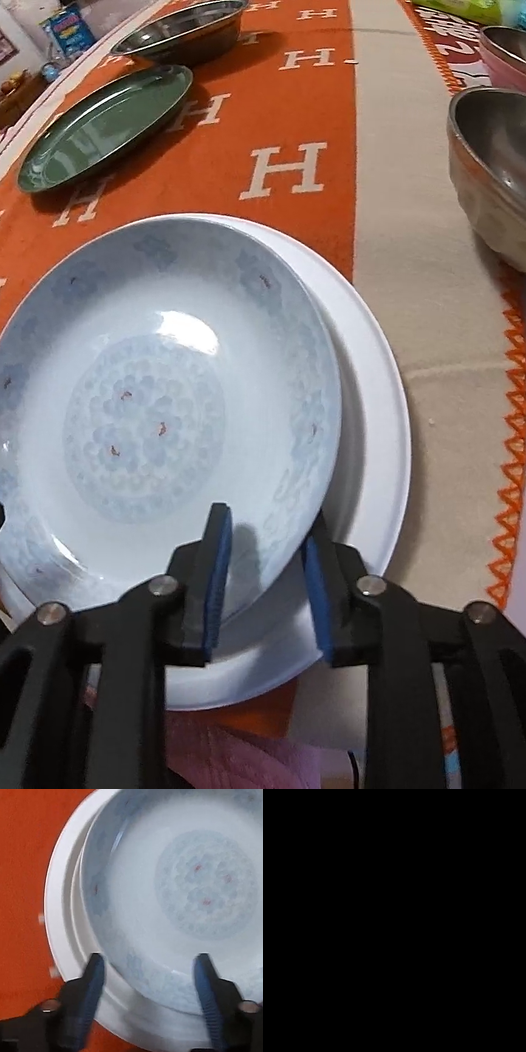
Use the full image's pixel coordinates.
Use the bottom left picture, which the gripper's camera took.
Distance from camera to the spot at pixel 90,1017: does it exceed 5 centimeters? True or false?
True

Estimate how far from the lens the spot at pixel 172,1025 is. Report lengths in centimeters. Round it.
16

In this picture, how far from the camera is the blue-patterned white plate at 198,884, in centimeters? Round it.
17

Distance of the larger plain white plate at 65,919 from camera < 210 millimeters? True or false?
True

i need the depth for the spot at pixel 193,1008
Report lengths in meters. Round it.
0.14

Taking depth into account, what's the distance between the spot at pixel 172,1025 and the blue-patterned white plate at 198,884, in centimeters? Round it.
10

